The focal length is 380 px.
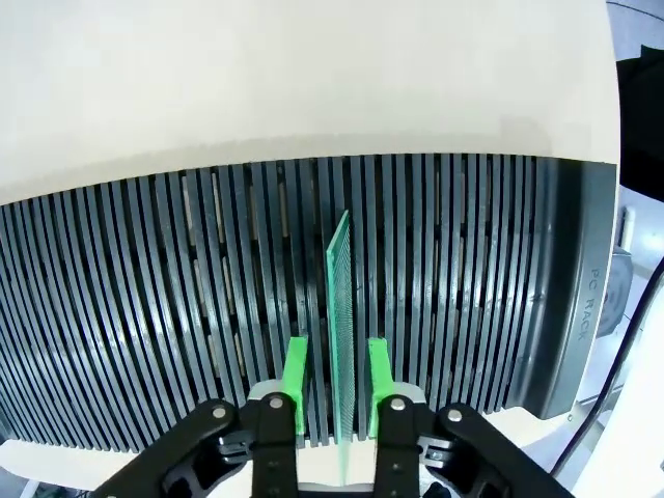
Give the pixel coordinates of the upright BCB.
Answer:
[339,281]

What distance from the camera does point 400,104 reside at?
0.190 meters

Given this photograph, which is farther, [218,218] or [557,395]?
[557,395]

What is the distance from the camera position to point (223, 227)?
18.0 cm

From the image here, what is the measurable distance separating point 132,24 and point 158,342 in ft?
0.591

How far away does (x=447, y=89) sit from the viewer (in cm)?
19.1

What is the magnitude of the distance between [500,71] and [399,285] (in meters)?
0.145

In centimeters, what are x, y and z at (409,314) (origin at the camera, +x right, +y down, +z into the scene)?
(4.4, 3.2, 20.3)

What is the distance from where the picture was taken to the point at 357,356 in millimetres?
207

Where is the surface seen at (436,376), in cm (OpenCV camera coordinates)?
(6.5, 7.3, 21.5)

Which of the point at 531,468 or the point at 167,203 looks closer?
the point at 531,468

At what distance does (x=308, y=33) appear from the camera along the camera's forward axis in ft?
0.566

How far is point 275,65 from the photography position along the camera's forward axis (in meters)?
0.176

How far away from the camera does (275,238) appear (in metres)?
0.181

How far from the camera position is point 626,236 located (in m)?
1.233

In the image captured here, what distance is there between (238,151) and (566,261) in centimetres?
19.8

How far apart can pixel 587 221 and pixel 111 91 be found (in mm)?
277
